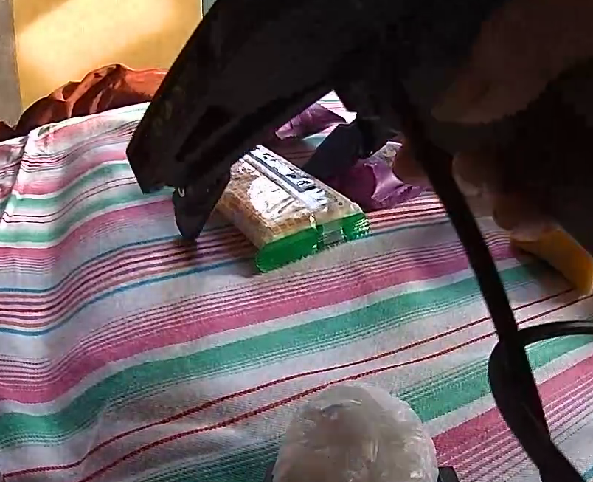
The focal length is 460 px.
<question>Give the depth of the point at 387,427 relative to the camera. I need it in mm. Number only.</question>
<answer>99</answer>
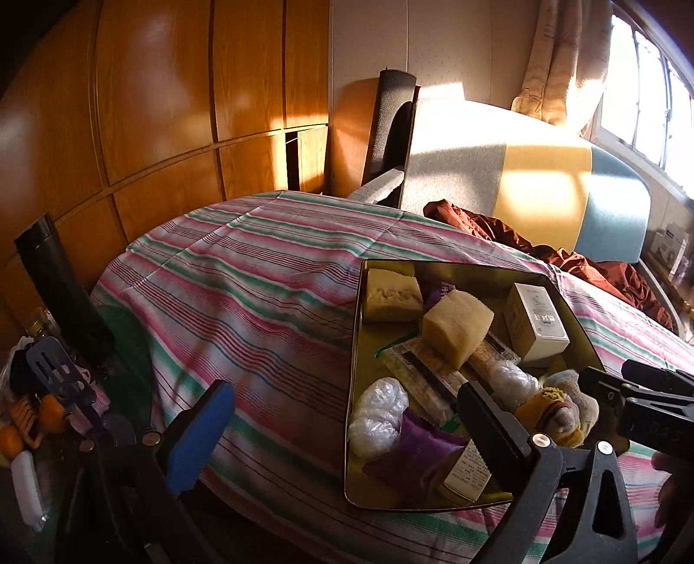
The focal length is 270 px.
<question>Give the depth of the point at 472,451 relative to the camera. I need it in mm. Number only.</question>
<answer>156</answer>
